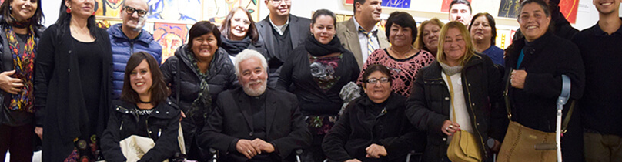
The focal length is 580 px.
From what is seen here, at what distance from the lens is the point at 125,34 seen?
3668mm

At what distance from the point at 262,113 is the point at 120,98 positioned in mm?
840

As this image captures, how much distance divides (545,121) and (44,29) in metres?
2.99

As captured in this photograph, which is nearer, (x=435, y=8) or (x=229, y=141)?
(x=229, y=141)

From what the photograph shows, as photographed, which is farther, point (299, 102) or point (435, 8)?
point (435, 8)

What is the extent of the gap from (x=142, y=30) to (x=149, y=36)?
0.06 meters

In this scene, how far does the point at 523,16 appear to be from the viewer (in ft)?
10.5

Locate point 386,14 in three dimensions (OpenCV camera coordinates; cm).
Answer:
(67, -60, 517)

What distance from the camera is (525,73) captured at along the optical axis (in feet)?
10.2

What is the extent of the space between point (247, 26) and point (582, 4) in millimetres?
3859

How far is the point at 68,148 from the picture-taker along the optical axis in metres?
3.32

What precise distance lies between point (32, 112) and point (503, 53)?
3046 mm

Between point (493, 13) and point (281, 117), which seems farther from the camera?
point (493, 13)

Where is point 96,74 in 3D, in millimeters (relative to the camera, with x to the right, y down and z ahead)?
(-1274, -39, 3411)

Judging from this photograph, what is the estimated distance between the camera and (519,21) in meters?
3.26

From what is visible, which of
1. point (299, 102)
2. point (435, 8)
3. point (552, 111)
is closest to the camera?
point (552, 111)

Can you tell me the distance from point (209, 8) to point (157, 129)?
1556mm

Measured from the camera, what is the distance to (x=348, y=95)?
3.67 m

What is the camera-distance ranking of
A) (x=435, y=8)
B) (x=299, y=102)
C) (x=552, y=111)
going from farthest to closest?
(x=435, y=8)
(x=299, y=102)
(x=552, y=111)

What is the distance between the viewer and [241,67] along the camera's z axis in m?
3.55

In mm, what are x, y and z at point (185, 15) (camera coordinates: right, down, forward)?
(-1001, -524, 4564)

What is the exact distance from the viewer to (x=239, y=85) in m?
3.68

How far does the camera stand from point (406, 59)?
365cm
